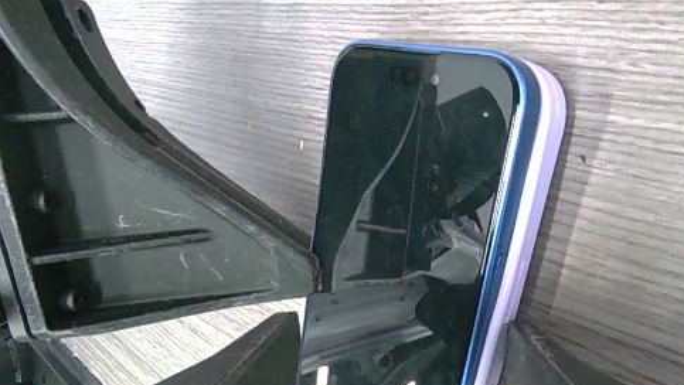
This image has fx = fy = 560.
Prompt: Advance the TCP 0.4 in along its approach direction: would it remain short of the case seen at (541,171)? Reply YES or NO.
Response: YES

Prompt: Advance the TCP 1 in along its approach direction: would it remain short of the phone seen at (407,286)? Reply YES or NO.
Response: NO

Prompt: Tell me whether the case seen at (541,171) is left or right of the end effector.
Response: Right

